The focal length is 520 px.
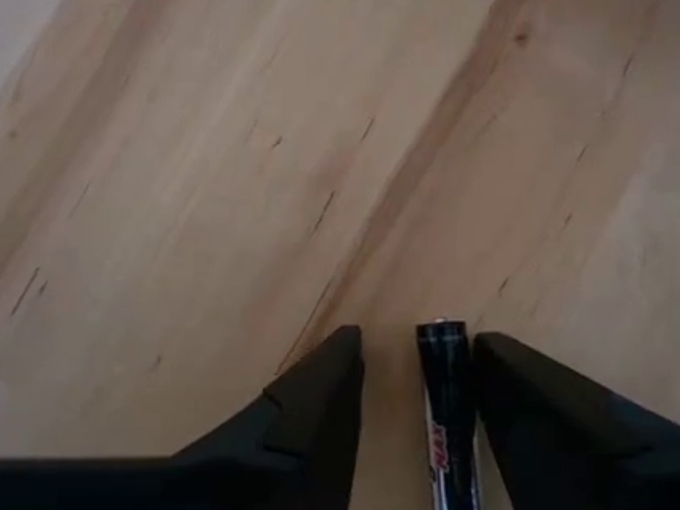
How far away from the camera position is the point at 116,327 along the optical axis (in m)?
0.110

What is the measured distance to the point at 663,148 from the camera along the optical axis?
103 mm

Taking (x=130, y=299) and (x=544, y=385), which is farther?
(x=130, y=299)

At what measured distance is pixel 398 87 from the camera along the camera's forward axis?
0.362ft

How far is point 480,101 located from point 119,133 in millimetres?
78

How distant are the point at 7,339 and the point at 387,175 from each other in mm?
86

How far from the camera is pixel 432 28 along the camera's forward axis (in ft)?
0.366

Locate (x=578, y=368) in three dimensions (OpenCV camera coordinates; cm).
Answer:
(4.7, 2.2, 9.9)

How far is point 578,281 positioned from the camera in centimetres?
10.1

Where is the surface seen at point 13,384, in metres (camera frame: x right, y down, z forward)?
(-0.067, 0.027, 0.110)

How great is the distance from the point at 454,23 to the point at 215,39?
52 millimetres

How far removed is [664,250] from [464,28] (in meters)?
0.062

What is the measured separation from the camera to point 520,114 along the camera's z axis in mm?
107

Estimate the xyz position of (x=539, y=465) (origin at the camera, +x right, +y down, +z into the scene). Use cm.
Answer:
(3.0, 3.1, 7.5)

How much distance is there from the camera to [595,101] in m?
0.106

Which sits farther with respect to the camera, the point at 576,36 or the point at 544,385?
the point at 576,36

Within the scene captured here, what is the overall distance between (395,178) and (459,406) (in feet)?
0.154

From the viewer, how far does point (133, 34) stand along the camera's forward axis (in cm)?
11.8

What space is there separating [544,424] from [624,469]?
18 millimetres

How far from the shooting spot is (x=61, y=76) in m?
0.119

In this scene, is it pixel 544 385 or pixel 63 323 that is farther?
pixel 63 323
